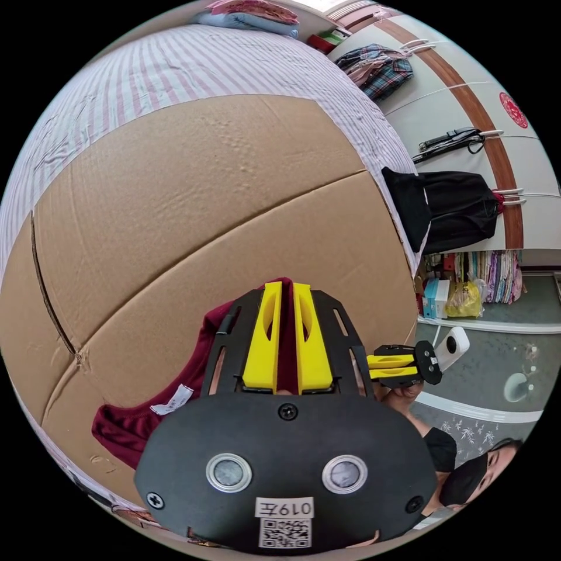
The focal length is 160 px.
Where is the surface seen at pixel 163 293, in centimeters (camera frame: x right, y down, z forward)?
(-20.9, 1.4, 24.3)

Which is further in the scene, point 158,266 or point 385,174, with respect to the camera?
point 385,174

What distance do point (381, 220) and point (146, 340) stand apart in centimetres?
79.6

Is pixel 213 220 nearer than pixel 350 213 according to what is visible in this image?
Yes

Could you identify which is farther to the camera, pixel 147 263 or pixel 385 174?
pixel 385 174

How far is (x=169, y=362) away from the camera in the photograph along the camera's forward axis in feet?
0.791

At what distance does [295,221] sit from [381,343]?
0.553m

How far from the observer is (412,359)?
1.252ft

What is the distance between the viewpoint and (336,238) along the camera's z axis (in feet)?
1.415

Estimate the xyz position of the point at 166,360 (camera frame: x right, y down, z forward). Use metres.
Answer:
(-0.217, 0.140, 0.239)

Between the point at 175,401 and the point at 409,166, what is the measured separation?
176.5 cm

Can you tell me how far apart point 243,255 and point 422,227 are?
1143 mm

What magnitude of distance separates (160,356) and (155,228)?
0.231m

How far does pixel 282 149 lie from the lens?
0.347 meters

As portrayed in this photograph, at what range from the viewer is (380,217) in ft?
1.809

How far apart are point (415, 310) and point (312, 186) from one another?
85.2 cm

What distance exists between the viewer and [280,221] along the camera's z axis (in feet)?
1.146

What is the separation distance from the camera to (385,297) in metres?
0.559

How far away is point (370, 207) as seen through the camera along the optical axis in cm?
51.9

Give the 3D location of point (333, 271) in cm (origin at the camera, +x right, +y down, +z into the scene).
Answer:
(13.3, -3.6, 42.5)

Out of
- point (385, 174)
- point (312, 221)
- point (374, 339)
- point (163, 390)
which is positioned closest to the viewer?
point (163, 390)

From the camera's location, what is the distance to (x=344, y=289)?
446mm

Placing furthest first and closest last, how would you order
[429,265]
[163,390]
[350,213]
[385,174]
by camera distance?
1. [429,265]
2. [385,174]
3. [350,213]
4. [163,390]
